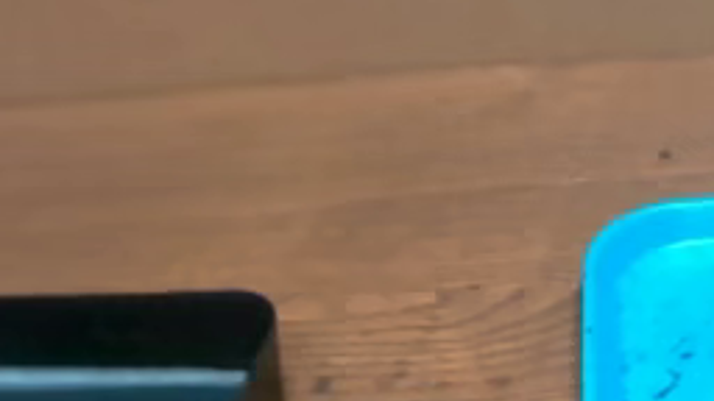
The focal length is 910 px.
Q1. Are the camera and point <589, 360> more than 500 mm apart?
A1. No.

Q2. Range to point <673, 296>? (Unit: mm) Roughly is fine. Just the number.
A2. 365

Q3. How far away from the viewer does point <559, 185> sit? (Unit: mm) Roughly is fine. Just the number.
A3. 464

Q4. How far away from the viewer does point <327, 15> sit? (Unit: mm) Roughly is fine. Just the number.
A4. 626

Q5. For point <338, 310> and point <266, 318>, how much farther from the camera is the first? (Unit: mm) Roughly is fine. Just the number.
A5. 56

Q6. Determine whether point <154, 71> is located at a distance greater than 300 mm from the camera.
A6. Yes.

